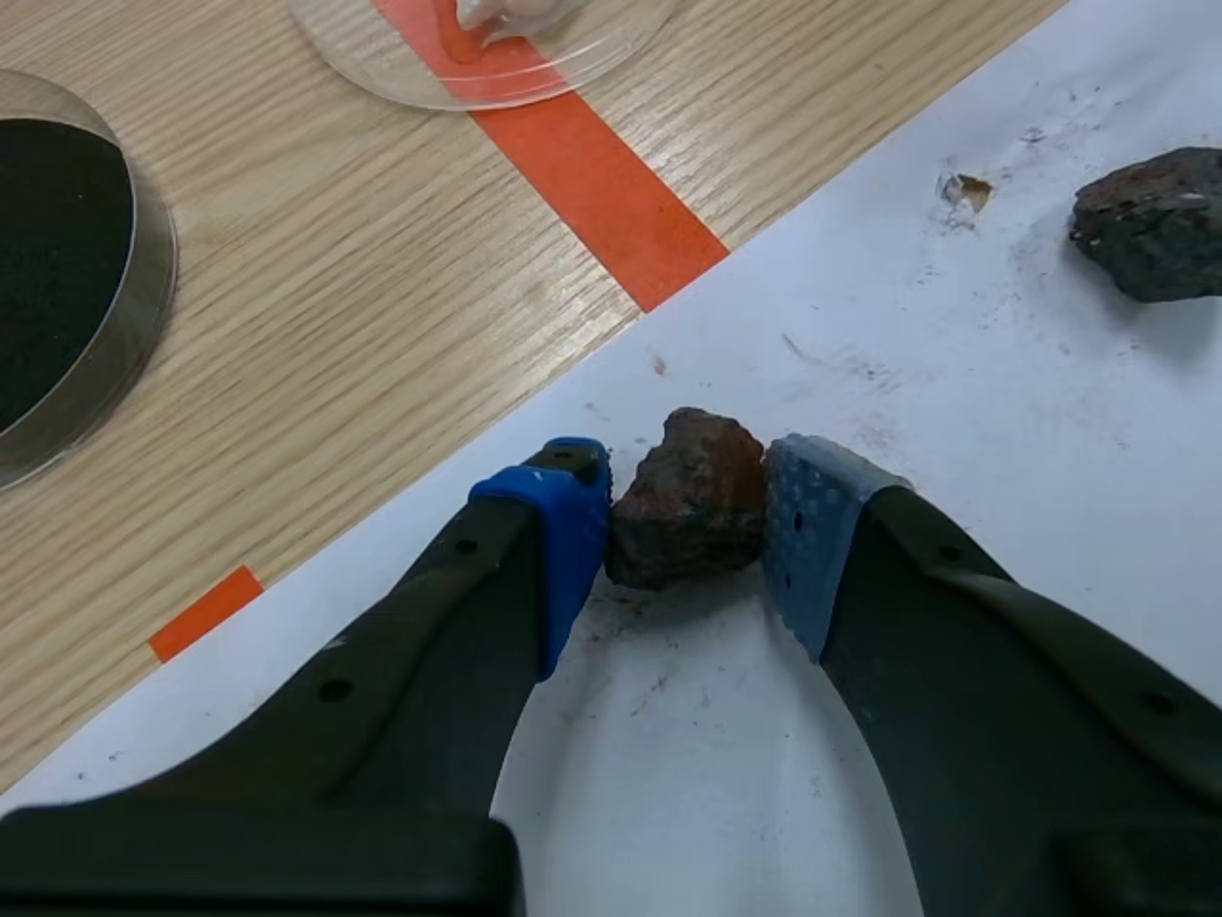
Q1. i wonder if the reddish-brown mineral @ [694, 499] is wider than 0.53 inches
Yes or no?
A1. Yes.

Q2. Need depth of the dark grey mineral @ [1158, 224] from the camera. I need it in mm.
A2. Around 119 millimetres.

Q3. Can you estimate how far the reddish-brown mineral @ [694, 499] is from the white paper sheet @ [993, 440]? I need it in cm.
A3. Around 5.1 centimetres.

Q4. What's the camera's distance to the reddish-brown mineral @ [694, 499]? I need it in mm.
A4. I'd say 122 millimetres.

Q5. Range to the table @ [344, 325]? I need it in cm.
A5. 13.8 centimetres from the camera.

